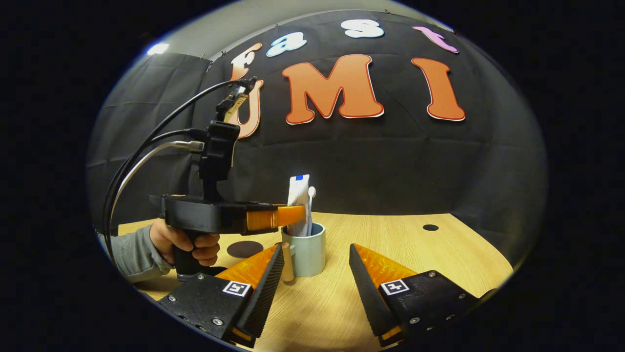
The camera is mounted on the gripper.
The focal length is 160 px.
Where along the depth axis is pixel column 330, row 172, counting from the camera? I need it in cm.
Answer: Roughly 54.0 centimeters
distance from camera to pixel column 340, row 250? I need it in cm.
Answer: Roughly 31.9 centimeters
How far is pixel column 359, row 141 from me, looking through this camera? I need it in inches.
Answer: Roughly 18.3 inches
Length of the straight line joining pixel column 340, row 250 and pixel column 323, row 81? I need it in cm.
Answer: Roughly 56.8 centimeters
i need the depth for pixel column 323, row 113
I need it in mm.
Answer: Roughly 470 millimeters
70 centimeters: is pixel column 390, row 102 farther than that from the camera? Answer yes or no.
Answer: No
